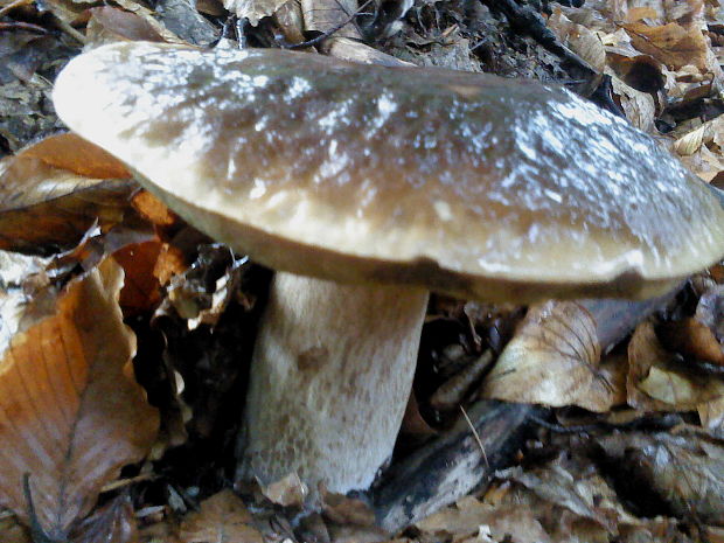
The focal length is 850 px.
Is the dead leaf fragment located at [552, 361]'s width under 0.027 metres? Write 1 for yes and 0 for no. 0
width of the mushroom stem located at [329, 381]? 0.060 metres
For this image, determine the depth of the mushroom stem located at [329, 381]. 0.254 metres
